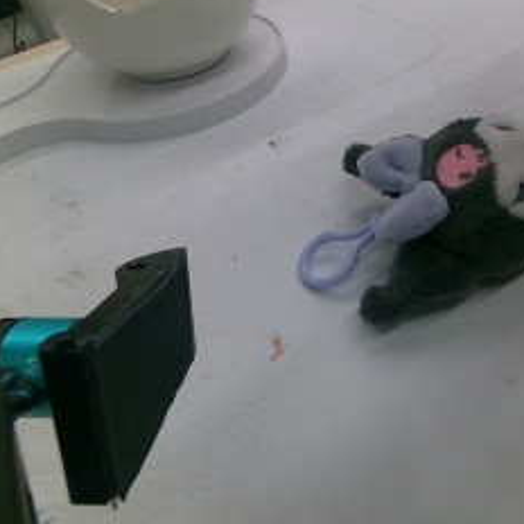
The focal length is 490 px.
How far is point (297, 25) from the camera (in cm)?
42.3
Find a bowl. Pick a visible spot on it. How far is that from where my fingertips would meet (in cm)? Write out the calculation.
Where the fingertips would meet: pixel (371, 285), depth ≈ 11.4 cm
Bowl: pixel (159, 30), depth ≈ 27.4 cm
Ahead = object depth - fingertip depth = 27.4 - 11.4 = 16.0 cm
Right of the fingertips ≈ -10.5 cm
Down from the fingertips ≈ -13.3 cm
Straight-line distance = √(ahead² + right² + down²) = √(16.0² + (-10.5)² + (-13.3)²) = 23.3 cm
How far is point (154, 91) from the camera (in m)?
0.315
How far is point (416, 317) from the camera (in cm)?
19.6
